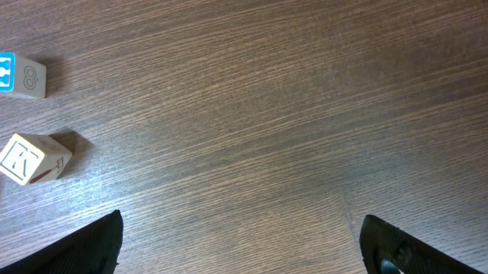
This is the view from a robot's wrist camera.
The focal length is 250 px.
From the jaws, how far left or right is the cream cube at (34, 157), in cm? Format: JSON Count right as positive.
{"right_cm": -15.7}
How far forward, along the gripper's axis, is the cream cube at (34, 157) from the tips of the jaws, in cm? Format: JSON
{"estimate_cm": 8.8}
